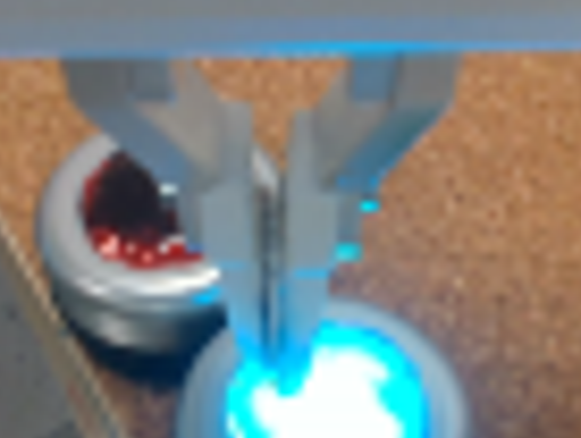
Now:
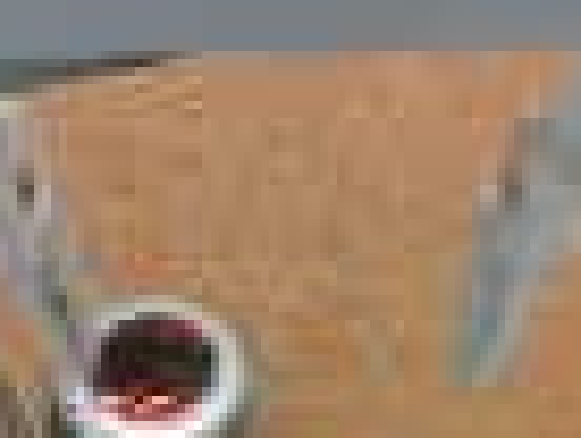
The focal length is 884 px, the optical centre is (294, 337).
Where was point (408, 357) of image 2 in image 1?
[493, 165]
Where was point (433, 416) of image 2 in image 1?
[531, 235]
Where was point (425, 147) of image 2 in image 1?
out of view
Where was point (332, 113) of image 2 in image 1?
out of view
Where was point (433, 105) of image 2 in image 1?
out of view
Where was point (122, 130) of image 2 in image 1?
out of view
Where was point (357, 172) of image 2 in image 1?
out of view
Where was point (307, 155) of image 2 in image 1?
out of view
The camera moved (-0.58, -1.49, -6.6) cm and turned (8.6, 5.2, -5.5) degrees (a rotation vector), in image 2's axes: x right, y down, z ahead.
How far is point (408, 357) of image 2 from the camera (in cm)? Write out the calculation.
Match in image 1: (493, 165)
Lens distortion: small
Without the rotation = (493, 165) rotated by (-8.6, -5.2, 5.5) degrees = (416, 317)
Shift in y = 317 - 357 = -40 px
Pixels from centre = 317 - 337 = -20 px
Depth = (focal length * move down - pixels from centre * move ahead) / shift = (884 * (-1.49) - (-20) * (-6.6)) / (-40) = (-1317.16 - 132) / (-40) = -1449.16 / (-40) = 36.2 cm
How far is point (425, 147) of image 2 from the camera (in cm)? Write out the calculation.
Match in image 1: out of view, so can't triangulate
Depth by eye: about 44.2 cm
